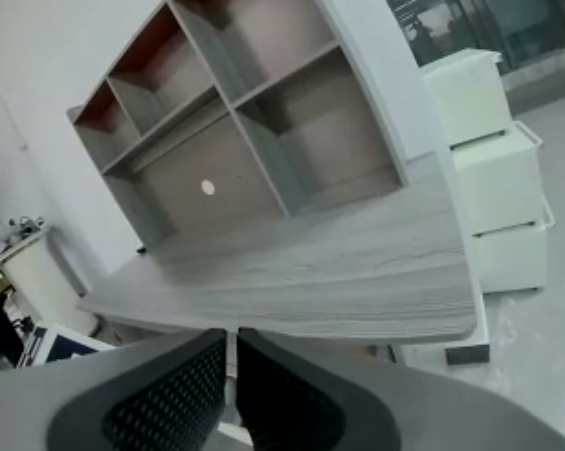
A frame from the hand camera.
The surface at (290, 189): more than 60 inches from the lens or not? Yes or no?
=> No.
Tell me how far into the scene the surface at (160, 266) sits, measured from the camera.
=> ~28.6 inches.
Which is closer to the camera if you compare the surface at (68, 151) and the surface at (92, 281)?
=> The surface at (68, 151).
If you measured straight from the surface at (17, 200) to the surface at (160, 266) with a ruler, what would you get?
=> ~89.7 inches.
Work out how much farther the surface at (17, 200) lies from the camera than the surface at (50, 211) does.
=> ~11.1 inches.
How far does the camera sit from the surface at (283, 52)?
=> ~21.3 inches.
